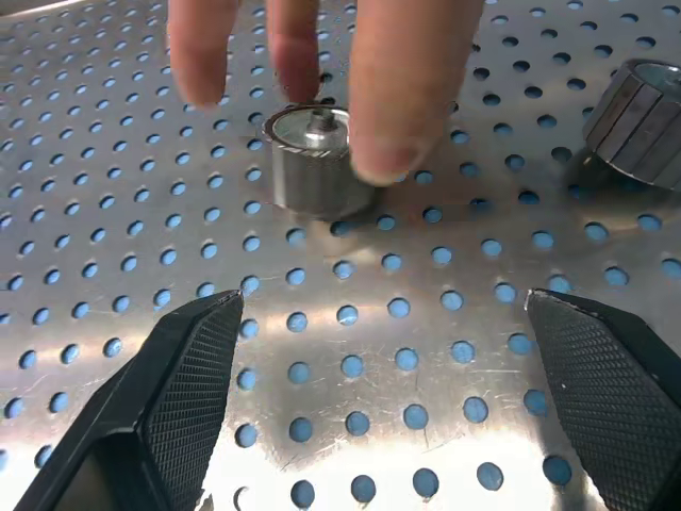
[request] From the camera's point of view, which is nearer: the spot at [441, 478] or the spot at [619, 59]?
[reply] The spot at [441, 478]
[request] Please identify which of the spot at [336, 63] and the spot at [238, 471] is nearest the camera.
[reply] The spot at [238, 471]
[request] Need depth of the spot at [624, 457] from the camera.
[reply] 2.6 inches
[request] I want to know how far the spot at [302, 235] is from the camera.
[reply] 5.7 inches
